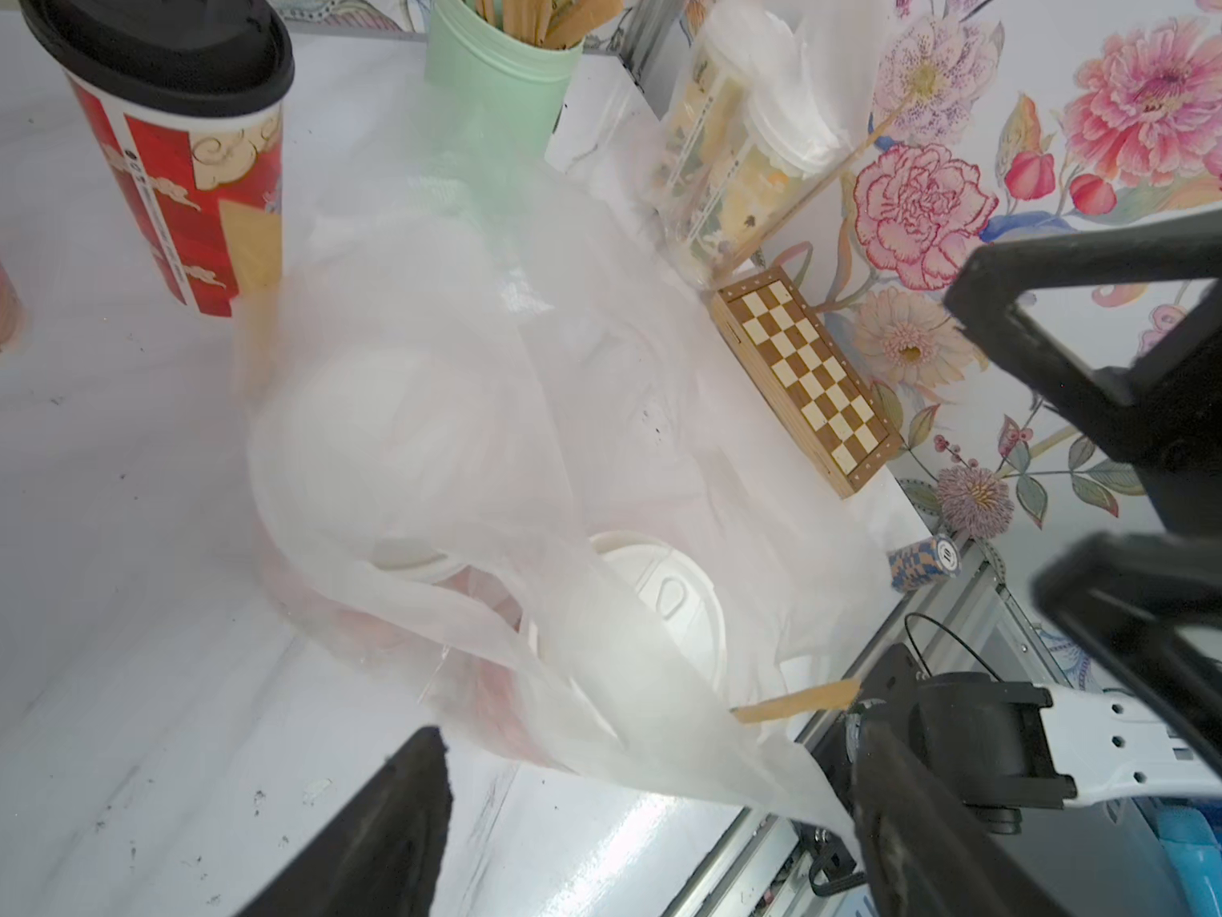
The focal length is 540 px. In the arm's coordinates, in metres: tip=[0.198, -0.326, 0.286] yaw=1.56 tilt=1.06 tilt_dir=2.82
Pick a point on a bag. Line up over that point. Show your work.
Bag: pixel (623, 384)
Where the gripper would land: (423, 769)
Offset right in the image: about 0.115 m
Offset up in the image: about 0.285 m
Image right, in the arm's axes = (cos(yaw), sin(yaw)) = (cos(1.56), sin(1.56)) = (0.011, 1.000)
Image up, in the arm's axes = (-sin(yaw), cos(yaw)) = (-1.000, 0.011)
Move = offset right * image right + offset up * image up = 0.115 * (0.011, 1.000) + 0.285 * (-1.000, 0.011) = (-0.284, 0.118) m
New position = tip + move = (0.198, -0.326) + (-0.284, 0.118) = (-0.086, -0.208) m
Distance to move = sqrt((-0.284)^2 + 0.118^2) = 0.308 m
Lined up before moving (within 0.02 m)? 0.308 >= 0.02, so no
